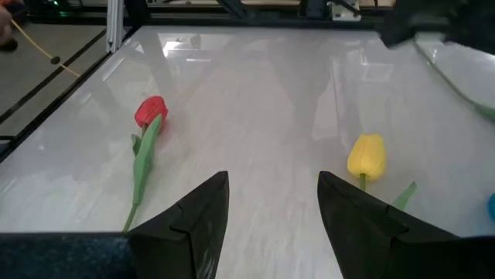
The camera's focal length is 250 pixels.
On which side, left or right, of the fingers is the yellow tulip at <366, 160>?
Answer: Right
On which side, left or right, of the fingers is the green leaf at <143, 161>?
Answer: Left
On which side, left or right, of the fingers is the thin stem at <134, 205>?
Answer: Left
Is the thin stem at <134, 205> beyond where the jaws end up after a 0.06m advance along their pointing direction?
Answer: Yes
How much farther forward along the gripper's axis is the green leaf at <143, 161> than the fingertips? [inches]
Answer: About 5.8in
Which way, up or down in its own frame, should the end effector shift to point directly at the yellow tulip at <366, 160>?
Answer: Down
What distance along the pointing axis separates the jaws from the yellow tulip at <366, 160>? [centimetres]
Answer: About 11.8cm
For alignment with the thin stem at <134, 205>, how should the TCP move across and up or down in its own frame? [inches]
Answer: 5.0in left, 3.6in down
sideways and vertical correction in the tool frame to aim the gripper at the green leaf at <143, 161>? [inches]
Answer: 5.0in left, 2.4in down
